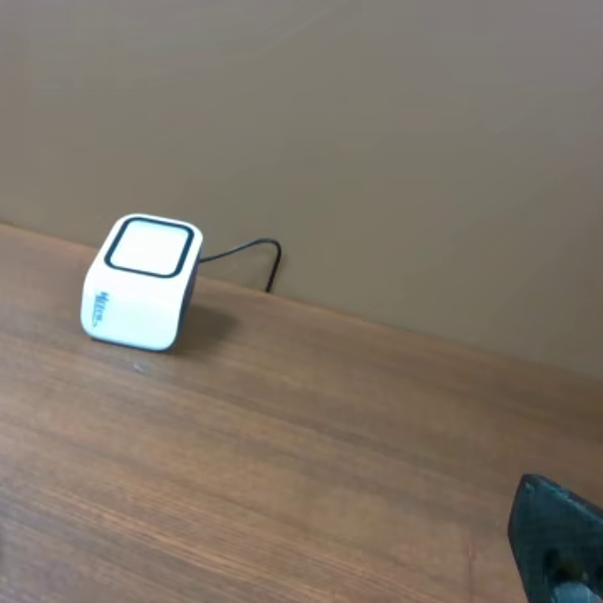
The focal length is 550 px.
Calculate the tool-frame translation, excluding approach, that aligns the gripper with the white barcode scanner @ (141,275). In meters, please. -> left by 0.099 meters, down by 0.111 meters
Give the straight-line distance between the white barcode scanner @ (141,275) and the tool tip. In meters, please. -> 0.408 meters
